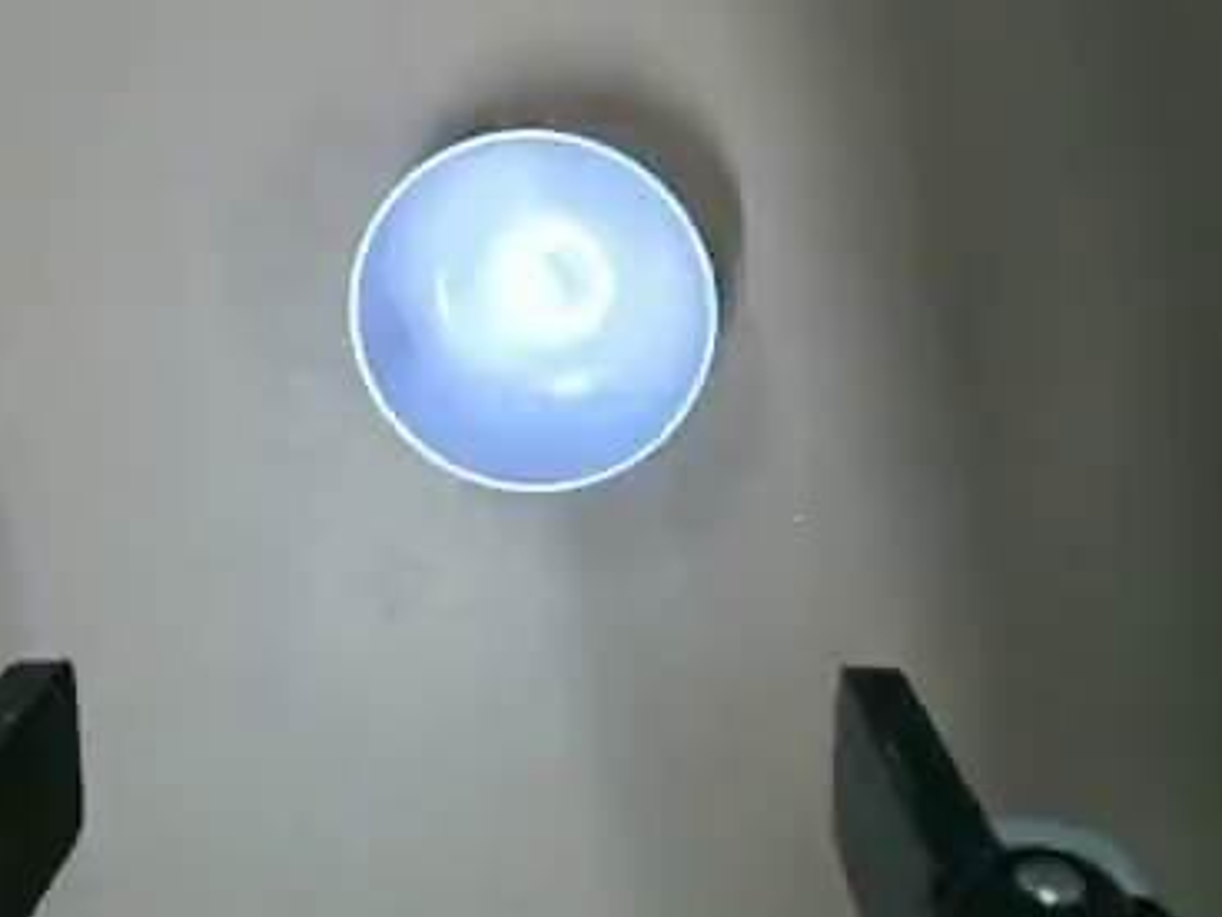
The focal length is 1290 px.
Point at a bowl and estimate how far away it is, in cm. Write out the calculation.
Pixel: (532, 277)
Edge pixels: (350, 310), (715, 310)
Span in pixels = 715 − 350 = 365 px
Actual span ≈ 13.6 cm
Distance = focal length × actual span ÷ span in pixels = 1290 × 13.6 ÷ 365 = 48.1 cm
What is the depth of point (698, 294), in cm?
48.0
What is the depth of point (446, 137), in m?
0.519
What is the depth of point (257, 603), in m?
0.560
